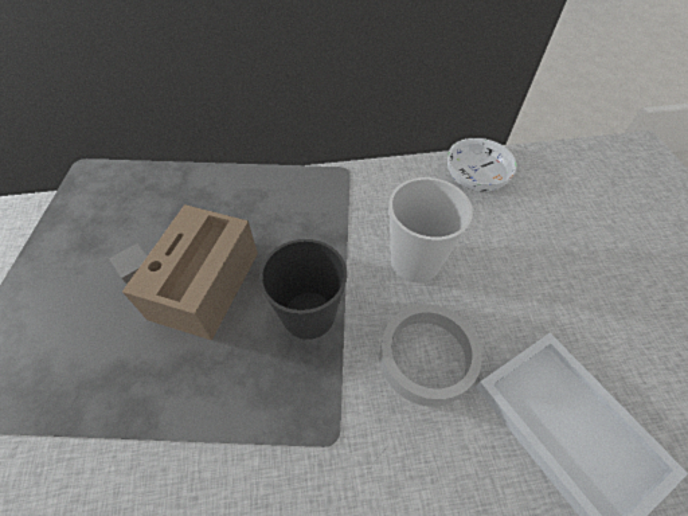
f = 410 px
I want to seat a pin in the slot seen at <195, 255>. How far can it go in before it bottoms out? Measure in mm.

19 mm

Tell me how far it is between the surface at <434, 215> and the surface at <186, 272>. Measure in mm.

266 mm

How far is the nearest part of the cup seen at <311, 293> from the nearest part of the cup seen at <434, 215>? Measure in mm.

60 mm

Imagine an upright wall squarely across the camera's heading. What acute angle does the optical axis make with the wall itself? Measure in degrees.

35 degrees

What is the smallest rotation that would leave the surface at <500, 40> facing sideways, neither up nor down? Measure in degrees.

0 degrees

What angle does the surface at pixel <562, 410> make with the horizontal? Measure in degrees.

0 degrees

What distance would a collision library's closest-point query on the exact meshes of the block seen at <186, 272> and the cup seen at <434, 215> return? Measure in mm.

146 mm

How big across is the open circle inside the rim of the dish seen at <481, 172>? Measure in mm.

86 mm

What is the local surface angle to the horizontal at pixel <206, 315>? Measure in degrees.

90 degrees

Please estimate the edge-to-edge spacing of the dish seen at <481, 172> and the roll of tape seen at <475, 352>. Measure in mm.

188 mm

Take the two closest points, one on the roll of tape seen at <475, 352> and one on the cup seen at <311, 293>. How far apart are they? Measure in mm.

49 mm

